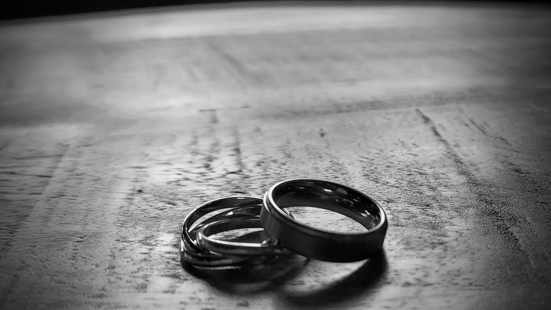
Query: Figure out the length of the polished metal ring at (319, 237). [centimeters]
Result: ~2.2 cm
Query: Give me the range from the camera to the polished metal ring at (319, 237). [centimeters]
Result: ~12.7 cm
